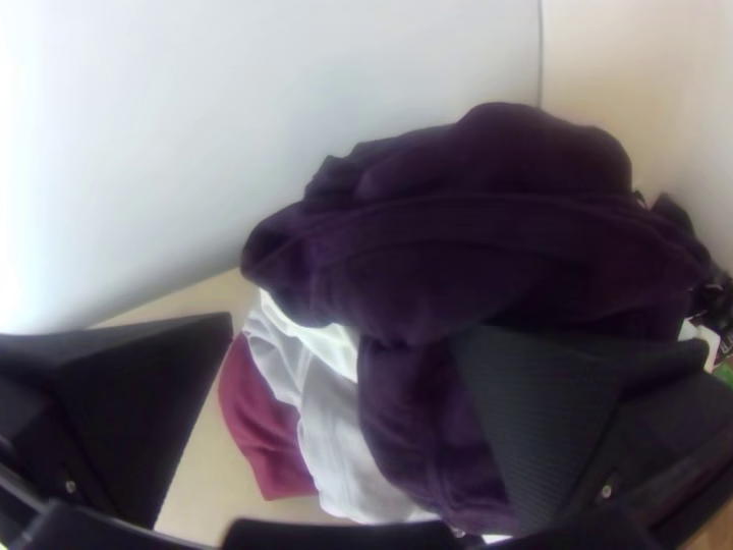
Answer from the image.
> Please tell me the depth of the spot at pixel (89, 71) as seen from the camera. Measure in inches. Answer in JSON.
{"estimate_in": 9.7}
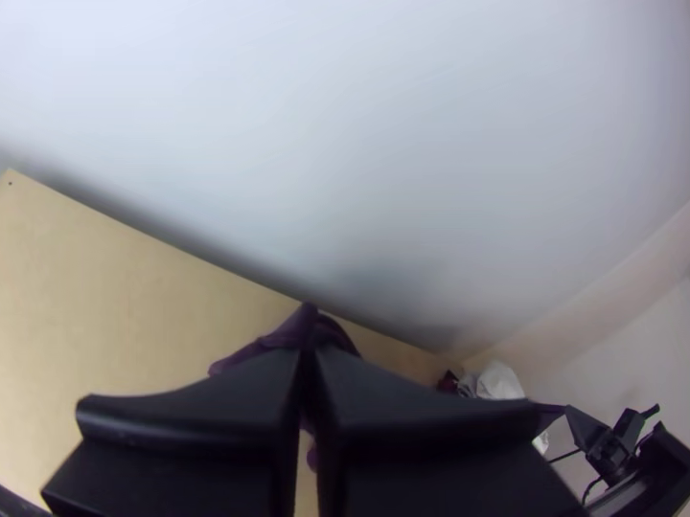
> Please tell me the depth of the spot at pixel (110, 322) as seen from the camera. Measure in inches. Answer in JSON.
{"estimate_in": 12.9}
